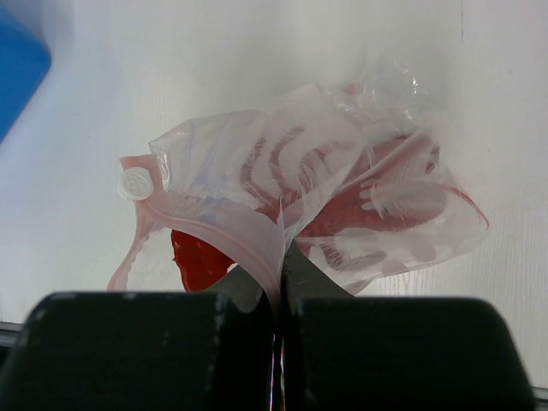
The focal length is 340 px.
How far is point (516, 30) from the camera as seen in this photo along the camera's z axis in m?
0.365

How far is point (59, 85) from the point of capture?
0.463m

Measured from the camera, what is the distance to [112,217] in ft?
1.482

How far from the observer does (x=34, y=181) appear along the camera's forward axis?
1.548 ft

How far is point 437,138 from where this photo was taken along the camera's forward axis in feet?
1.241

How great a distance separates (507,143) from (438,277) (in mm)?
170

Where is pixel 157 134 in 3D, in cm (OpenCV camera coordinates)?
(-15.8, -9.2, 43.9)

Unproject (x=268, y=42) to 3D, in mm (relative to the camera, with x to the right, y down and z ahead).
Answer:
(-11, -202, 412)

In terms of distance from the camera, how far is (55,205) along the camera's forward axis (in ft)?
1.531

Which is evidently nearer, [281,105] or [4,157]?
[281,105]

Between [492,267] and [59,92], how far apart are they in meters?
0.604

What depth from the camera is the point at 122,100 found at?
0.448m

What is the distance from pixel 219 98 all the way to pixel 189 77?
0.165ft

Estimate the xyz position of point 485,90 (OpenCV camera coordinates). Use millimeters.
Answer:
(236, -129, 371)

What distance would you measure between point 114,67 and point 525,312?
0.595 m

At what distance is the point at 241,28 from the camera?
0.419m

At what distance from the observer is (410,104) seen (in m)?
0.378

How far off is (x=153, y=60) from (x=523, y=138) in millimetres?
460

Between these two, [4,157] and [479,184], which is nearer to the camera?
[479,184]

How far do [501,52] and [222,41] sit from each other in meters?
0.328

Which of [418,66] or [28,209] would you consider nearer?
[418,66]
